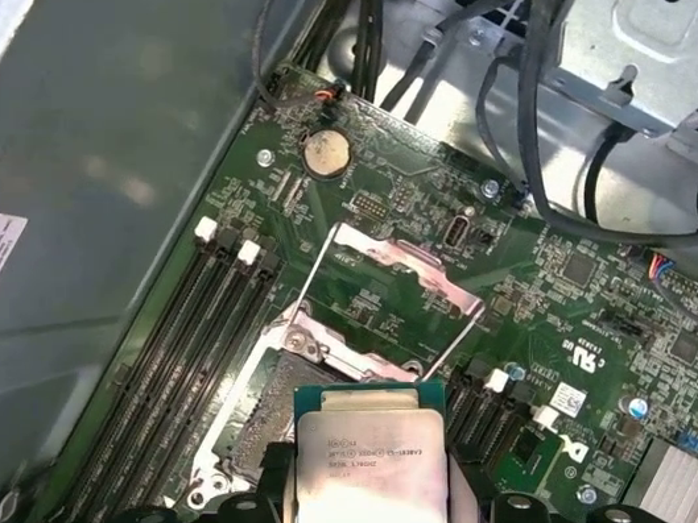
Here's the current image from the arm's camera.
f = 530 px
Say which is more distant from the camera: the spot at (228, 71) or the chip at (367, 480). From the camera's viewpoint, the farther of the spot at (228, 71) and the chip at (367, 480) is the spot at (228, 71).
How far into the scene is the spot at (611, 386), counting from the camera? The spot at (611, 386) is at a depth of 22.9 centimetres.
the camera and the green motherboard at (545, 336) less than 10 centimetres apart? (yes/no) No
From the camera, how far is the spot at (616, 316)? From where the picture was taken, the spot at (616, 316) is about 22.2 centimetres away.
I'd like to know the distance between the green motherboard at (545, 336) and the cpu cover at (403, 262). The distance separating the green motherboard at (545, 336) and the cpu cover at (403, 262) is roughly 7.1 centimetres.
Estimate how far from the lens the cpu cover at (403, 262) is. The range from the camera to the cpu cover at (403, 262) is 23.0 centimetres.
How much distance separates the camera from the spot at (350, 370)? Along the camera's viewing axis, the spot at (350, 370) is 22.1 centimetres out.
distance from camera to the spot at (329, 507)? From the lens, the spot at (329, 507) is about 15.0 centimetres away.
